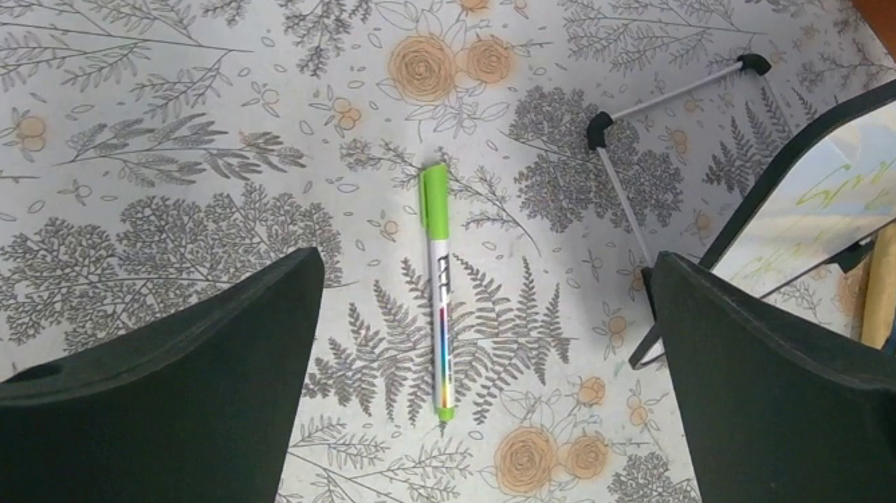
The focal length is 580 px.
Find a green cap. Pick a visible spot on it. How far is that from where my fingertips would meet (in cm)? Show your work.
Where the fingertips would meet: at (490, 264), depth: about 14.9 cm
Green cap: at (435, 175), depth: about 32.1 cm
Forward = object depth - fingertip depth = 32.1 - 14.9 = 17.2 cm
Right of the fingertips: about -3.3 cm
Down from the fingertips: about -2.8 cm
Straight-line distance = sqrt(forward^2 + right^2 + down^2) = sqrt(17.2^2 + (-3.3)^2 + (-2.8)^2) = 17.7 cm
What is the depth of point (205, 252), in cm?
28.8
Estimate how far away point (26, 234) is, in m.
0.26
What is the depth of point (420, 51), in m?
0.33
